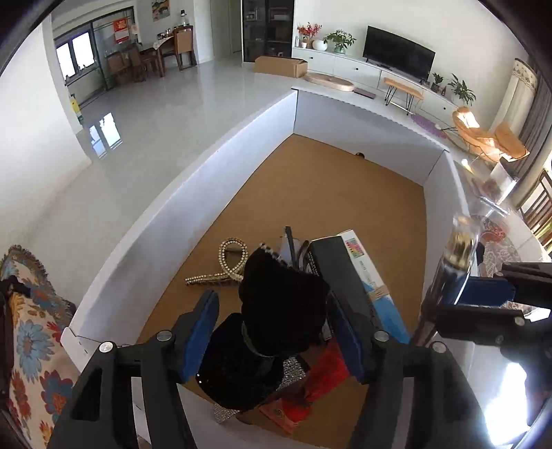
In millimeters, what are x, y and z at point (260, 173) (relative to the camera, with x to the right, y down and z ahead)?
(-16, -99, 318)

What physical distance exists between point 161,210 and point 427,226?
0.358 meters

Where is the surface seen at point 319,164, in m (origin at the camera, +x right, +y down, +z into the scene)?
(0.082, -0.121, 0.333)

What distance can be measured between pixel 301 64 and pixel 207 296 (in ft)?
9.192

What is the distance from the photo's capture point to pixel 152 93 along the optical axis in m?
2.085

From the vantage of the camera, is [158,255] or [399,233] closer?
[158,255]

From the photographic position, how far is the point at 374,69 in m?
1.687

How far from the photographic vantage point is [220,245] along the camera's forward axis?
0.826ft

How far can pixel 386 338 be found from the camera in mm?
71

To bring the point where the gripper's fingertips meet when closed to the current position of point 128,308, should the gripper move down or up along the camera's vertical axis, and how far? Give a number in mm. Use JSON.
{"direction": "down", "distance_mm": 35}

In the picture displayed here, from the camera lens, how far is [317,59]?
192.5 cm

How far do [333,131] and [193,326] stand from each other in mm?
376

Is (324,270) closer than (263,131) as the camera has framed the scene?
Yes

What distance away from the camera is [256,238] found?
25.8 centimetres

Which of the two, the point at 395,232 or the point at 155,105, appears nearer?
the point at 395,232

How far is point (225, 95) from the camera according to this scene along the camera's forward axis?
1787 mm

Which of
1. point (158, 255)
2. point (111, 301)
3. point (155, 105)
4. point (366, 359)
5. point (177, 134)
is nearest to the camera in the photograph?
point (366, 359)

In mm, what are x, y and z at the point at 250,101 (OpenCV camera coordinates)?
(-185, -1263, 1681)

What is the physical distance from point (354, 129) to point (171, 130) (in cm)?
166.0

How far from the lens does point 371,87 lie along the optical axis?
1889mm

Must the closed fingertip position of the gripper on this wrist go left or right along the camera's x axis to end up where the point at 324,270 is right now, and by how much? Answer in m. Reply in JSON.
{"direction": "right", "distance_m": 0.044}

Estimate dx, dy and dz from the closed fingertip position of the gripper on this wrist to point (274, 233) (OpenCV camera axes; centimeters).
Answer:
(0.4, -4.0, 13.2)

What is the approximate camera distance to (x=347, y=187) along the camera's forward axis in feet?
1.008

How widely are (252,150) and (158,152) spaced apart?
1385 mm

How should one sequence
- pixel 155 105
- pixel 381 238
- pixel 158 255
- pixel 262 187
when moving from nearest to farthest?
pixel 158 255, pixel 381 238, pixel 262 187, pixel 155 105

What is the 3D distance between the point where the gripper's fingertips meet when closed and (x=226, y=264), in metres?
0.112

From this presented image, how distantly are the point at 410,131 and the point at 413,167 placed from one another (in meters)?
0.068
